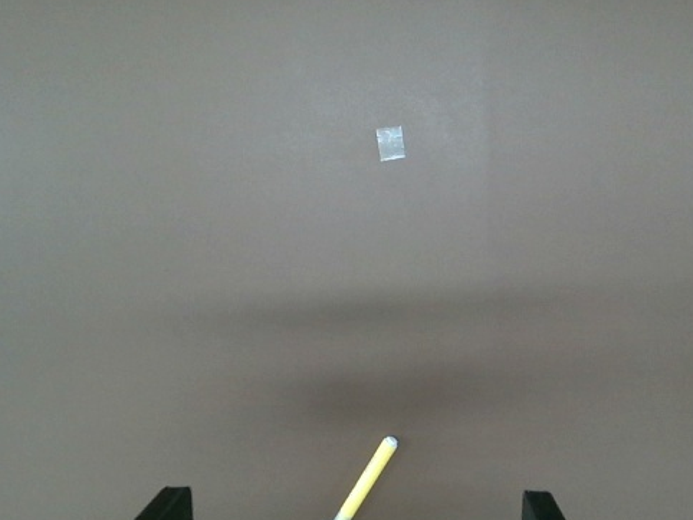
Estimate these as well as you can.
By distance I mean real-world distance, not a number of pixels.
The spot at pixel column 360, row 510 is how far from the spot at pixel column 245, row 351? -> about 0.208 m
Determine the distance from the spot at pixel column 99, row 104 to the spot at pixel column 662, row 161. -> about 0.535 m
Check: the spot at pixel column 522, row 196 nearer than 0.3 m to camera? -> nope
Distance of the spot at pixel column 170, row 319 relative to the spot at pixel column 522, row 196? -> about 0.367 m
